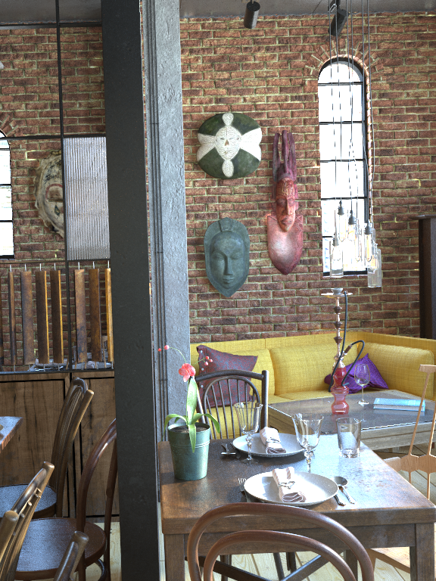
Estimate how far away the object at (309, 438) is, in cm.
206.3
